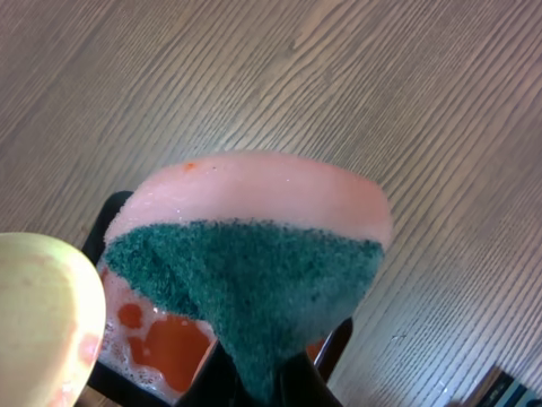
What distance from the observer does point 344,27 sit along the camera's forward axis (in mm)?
396

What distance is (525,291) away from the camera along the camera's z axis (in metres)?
0.361

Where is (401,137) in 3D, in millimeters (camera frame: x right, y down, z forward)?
(134, -68, 382)

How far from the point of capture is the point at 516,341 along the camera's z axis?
35.8cm

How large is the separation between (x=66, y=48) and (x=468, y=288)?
0.516 m

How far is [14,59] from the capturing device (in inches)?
16.77

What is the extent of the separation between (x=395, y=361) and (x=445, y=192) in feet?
0.574

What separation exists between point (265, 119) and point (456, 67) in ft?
0.672

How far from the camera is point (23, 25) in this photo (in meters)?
0.429

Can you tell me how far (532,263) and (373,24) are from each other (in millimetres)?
291

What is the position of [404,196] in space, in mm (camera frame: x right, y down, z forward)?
(136, -8, 377)

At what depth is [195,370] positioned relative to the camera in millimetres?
374

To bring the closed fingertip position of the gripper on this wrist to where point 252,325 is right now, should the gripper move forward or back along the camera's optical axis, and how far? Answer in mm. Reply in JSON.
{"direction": "back", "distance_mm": 28}

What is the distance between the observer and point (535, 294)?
1.182ft

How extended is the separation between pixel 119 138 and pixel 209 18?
0.558ft

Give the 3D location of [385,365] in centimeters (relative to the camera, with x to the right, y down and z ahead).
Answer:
(11.3, 16.1, 36.6)

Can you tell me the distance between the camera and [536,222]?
36.5cm

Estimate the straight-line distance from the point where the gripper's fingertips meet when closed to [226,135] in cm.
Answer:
32.4

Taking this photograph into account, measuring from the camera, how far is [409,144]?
38.1cm

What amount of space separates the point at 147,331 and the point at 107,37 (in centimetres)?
33.7

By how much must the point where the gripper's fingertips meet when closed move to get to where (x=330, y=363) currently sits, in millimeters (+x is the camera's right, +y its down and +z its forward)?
(57, 111, 240)

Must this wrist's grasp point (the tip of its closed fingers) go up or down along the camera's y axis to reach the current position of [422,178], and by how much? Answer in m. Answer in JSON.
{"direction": "up", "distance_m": 0.060}

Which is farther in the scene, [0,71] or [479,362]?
[0,71]
